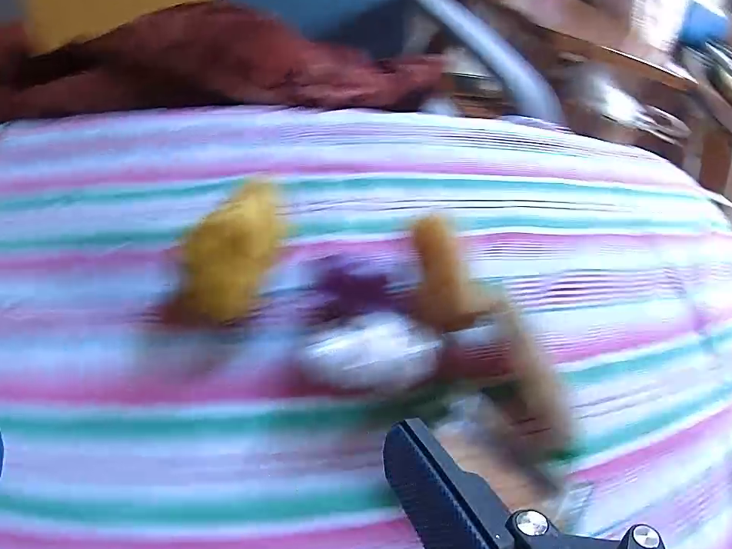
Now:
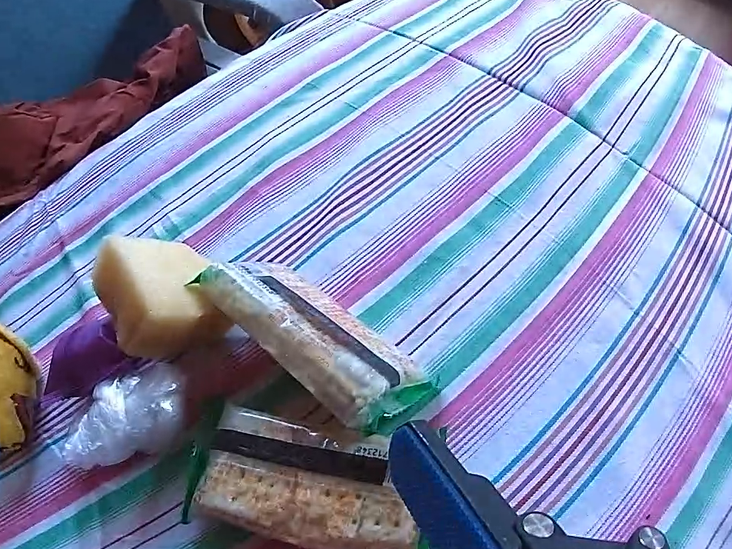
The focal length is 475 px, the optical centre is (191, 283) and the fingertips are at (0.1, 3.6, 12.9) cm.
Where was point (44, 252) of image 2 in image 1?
[297, 164]
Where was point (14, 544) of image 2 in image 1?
[187, 412]
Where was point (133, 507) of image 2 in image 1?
[340, 431]
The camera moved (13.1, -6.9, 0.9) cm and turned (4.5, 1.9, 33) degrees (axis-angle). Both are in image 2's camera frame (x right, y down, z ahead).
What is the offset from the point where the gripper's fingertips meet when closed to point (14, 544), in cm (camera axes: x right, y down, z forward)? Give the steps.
In image 1: (187, 412)
Lens distortion: too large to triangulate
Depth ~ 22.3 cm
Right of the camera ~ -9.9 cm
Down from the camera ~ 14.6 cm
From the fingertips = (right, down, depth) - fingertips = (-9.9, 14.6, 22.3) - (0.1, 3.6, 12.9) = (-10.0, 11.0, 9.4) cm
Between the fingers? no
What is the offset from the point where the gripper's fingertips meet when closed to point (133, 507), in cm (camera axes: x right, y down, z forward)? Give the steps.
In image 1: (340, 431)
Lens distortion: too large to triangulate
Depth ~ 21.3 cm
Right of the camera ~ -2.8 cm
Down from the camera ~ 10.9 cm
From the fingertips = (right, down, depth) - fingertips = (-2.8, 10.9, 21.3) - (0.1, 3.6, 12.9) = (-2.9, 7.3, 8.4) cm
Between the fingers? no
